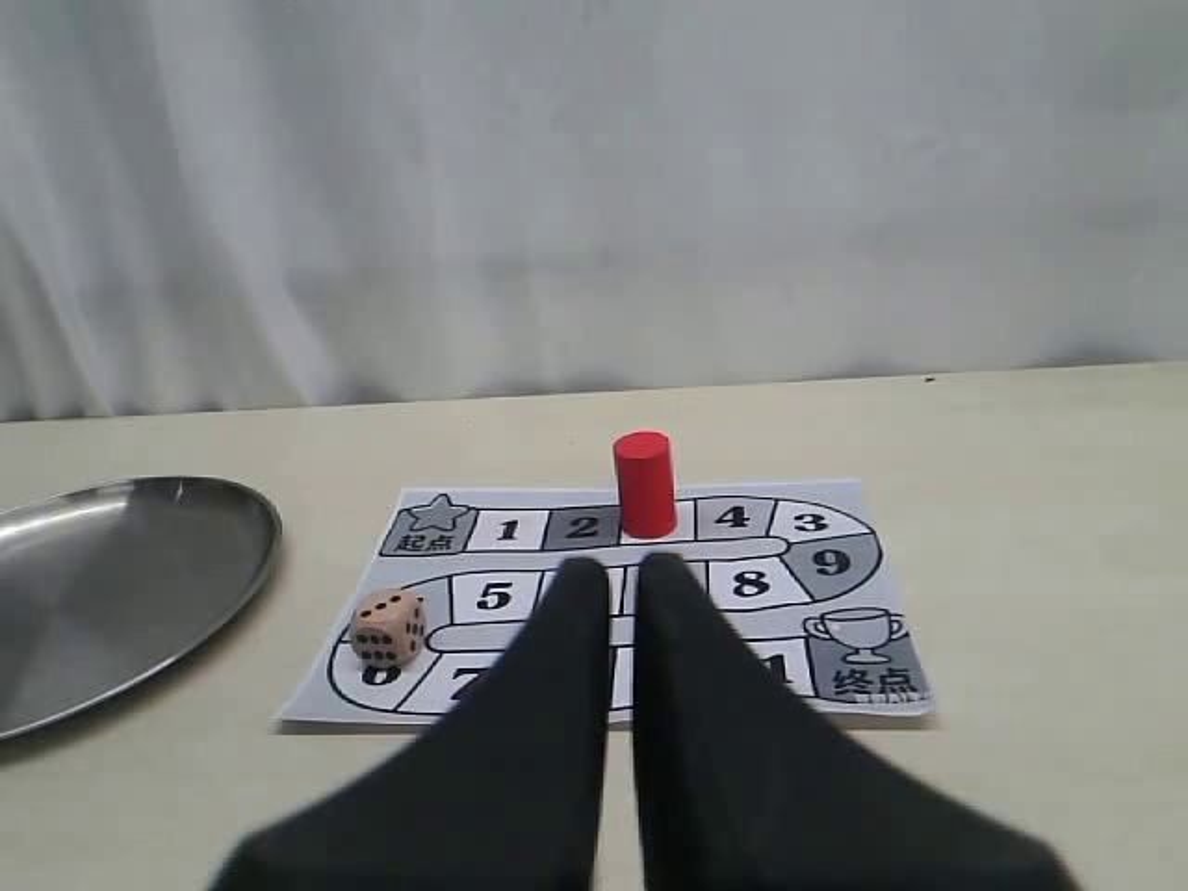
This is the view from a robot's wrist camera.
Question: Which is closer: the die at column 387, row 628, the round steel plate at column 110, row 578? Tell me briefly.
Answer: I'd say the die.

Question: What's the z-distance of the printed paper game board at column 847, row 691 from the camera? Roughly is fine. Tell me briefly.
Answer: Its depth is about 16 inches.

